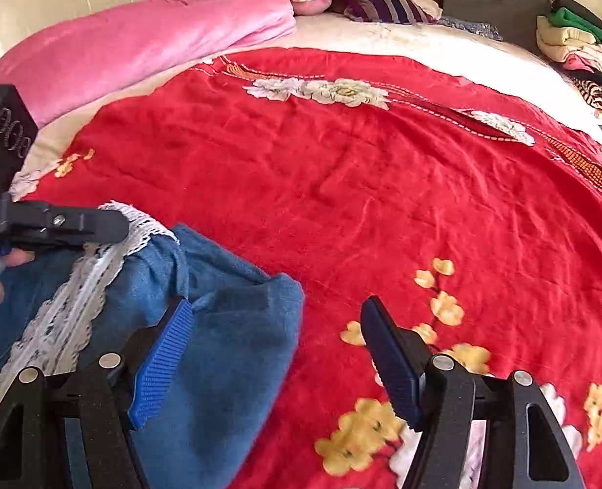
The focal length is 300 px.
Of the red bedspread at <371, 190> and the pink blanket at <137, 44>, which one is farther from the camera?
pink blanket
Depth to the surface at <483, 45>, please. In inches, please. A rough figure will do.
32
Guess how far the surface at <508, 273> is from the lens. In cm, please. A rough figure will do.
18
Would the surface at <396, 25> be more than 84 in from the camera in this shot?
no
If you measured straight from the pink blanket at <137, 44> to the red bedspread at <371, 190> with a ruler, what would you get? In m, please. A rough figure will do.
0.66
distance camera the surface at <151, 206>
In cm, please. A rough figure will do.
23
